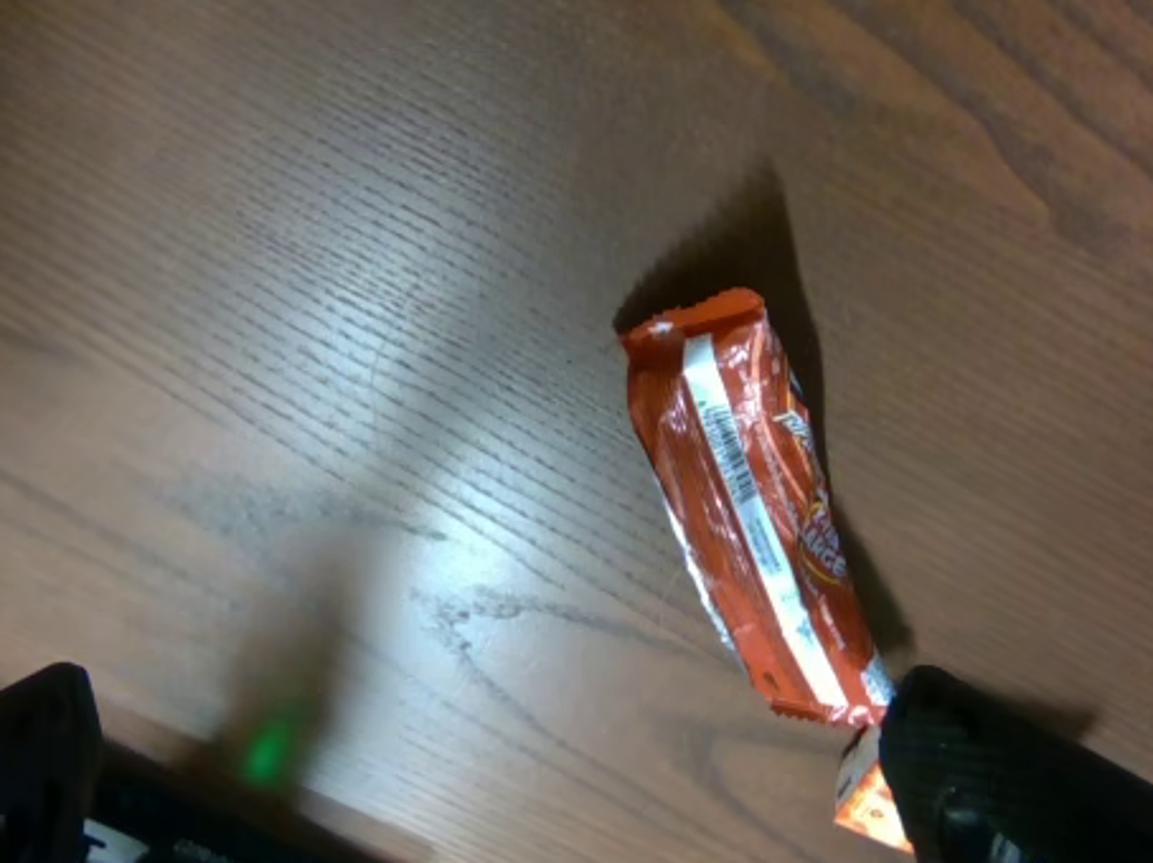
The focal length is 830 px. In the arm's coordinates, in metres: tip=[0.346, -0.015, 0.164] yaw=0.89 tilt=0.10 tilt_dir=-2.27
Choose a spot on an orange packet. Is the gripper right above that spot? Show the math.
Orange packet: pixel (714, 394)
Where the gripper would land: (544, 279)
Offset right in the image: about 0.051 m
Offset up in the image: about -0.023 m
Image right, in the arm's axes = (cos(yaw), sin(yaw)) = (cos(0.89), sin(0.89)) = (0.629, 0.777)
Image up, in the arm's axes = (-sin(yaw), cos(yaw)) = (-0.777, 0.629)
Move = offset right * image right + offset up * image up = 0.051 * (0.629, 0.777) + (-0.023) * (-0.777, 0.629) = (0.050, 0.025) m
New position = tip + move = (0.346, -0.015) + (0.050, 0.025) = (0.396, 0.010) m
Distance to move = sqrt(0.050^2 + 0.025^2) = 0.056 m
Lined up (within 0.02 m)? 0.056 >= 0.02, so no
